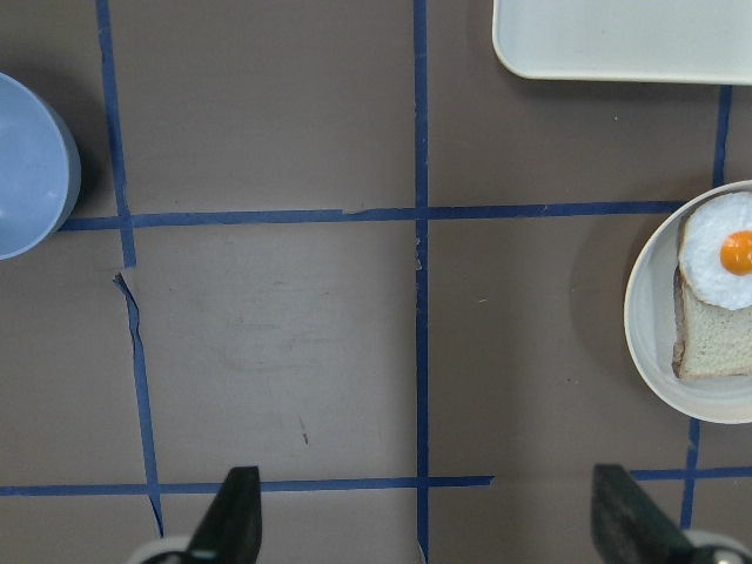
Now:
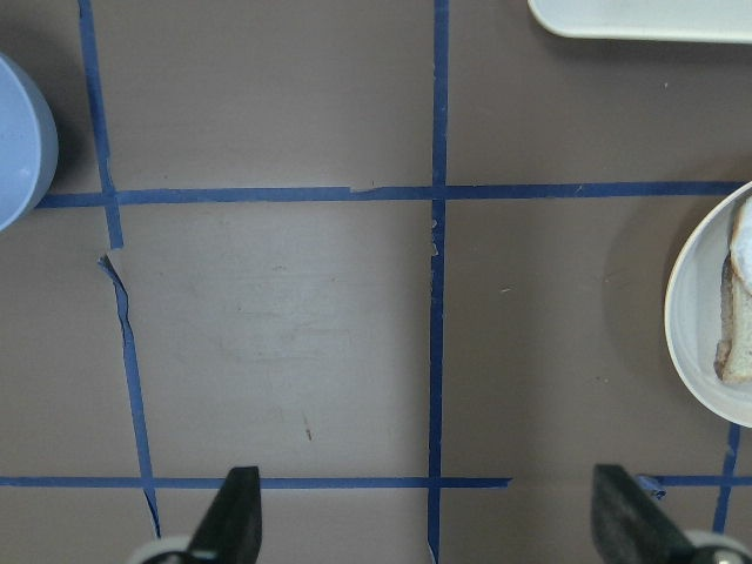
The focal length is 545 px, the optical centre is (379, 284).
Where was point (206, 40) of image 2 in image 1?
[215, 82]
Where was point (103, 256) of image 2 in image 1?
[118, 274]
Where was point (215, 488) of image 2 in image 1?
[217, 490]
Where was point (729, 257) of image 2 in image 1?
[678, 267]
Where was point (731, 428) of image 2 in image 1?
[691, 423]
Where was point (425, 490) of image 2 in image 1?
[414, 490]
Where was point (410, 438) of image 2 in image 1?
[400, 440]
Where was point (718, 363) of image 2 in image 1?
[675, 363]
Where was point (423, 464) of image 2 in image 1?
[412, 465]
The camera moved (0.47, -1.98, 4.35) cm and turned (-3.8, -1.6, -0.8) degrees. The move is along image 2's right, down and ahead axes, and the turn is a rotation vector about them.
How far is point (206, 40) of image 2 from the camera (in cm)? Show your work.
Match in image 1: (215, 82)
Lens distortion: small
With the camera's turn undone = (215, 82) rotated by (3.8, 1.6, 0.8) degrees = (230, 39)
Shift in x = 230 - 206 = 24 px
Pixels from centre = 230 - 379 = -149 px
Depth = (focal length × move right - pixels from centre × move ahead) / shift = (545 × 0.47 - (-149) × 4.35) / 24 = (256.15 - (-648.15)) / 24 = 904.3 / 24 = 37.7 cm
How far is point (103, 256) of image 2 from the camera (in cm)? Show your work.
Match in image 1: (118, 274)
Lens distortion: small
With the camera's turn undone = (118, 274) rotated by (3.8, 1.6, 0.8) degrees = (136, 235)
Shift in x = 136 - 103 = 33 px
Pixels from centre = 136 - 379 = -243 px
Depth = (focal length × move right - pixels from centre × move ahead) / shift = (545 × 0.47 - (-243) × 4.35) / 33 = (256.15 - (-1057.05)) / 33 = 1313.2 / 33 = 39.8 cm
